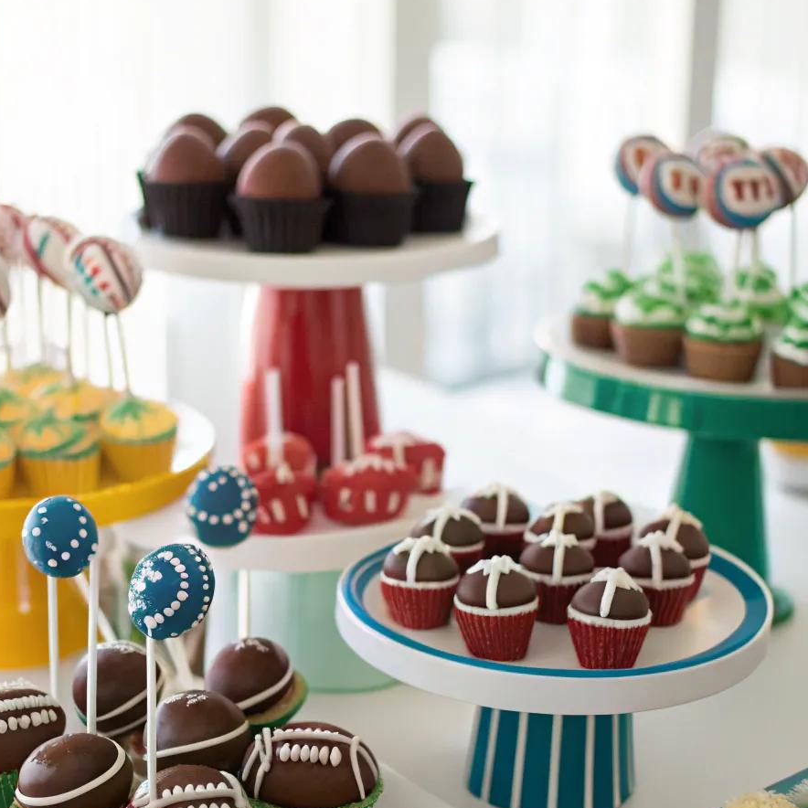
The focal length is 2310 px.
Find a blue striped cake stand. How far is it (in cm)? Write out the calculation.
Position in the image: (556, 696)
Endpoints: (362, 658), (762, 658)
Span in the image = 762 - 362 = 400 px
Real span ~ 20.9 cm
Depth = focal length * real span / span in the image = 2310 * 20.9 / 400 = 120.7 cm
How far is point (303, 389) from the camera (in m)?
1.531
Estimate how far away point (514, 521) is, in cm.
128.2
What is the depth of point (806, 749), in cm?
132.7
